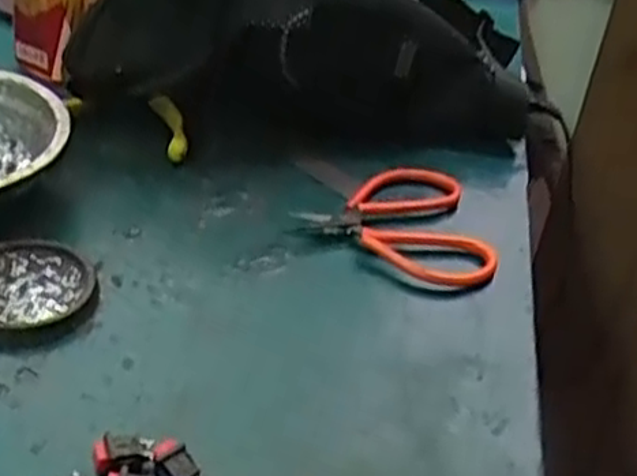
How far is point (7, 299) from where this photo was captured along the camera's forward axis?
0.425m

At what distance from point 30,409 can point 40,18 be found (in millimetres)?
286

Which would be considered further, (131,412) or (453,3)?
(453,3)

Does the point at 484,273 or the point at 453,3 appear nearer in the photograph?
the point at 484,273

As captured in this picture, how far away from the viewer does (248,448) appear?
0.371 metres

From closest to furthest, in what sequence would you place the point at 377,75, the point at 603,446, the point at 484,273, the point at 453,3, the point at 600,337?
the point at 484,273
the point at 377,75
the point at 453,3
the point at 600,337
the point at 603,446

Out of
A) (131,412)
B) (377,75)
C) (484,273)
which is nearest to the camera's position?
(131,412)

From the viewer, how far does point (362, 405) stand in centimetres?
39.8

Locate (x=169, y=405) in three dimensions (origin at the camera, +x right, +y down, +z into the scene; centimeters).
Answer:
(-6.5, 7.4, 38.8)

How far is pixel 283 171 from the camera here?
0.529 meters

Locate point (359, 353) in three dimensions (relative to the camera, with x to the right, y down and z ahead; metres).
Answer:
(0.020, 0.056, 0.426)

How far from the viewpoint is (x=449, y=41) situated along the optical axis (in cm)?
53.7

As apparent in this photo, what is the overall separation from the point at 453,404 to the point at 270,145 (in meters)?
0.210

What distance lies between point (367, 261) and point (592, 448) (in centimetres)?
70.5

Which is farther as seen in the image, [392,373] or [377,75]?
[377,75]

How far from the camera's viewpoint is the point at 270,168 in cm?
53.2

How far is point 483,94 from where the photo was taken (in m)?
0.543

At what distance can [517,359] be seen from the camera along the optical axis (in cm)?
42.8

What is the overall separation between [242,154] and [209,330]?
0.143 metres

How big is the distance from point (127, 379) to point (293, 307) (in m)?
0.094

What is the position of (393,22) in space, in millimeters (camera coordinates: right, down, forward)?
(43, -123, 510)

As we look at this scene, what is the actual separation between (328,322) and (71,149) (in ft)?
0.612

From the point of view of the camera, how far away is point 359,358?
42.5 centimetres
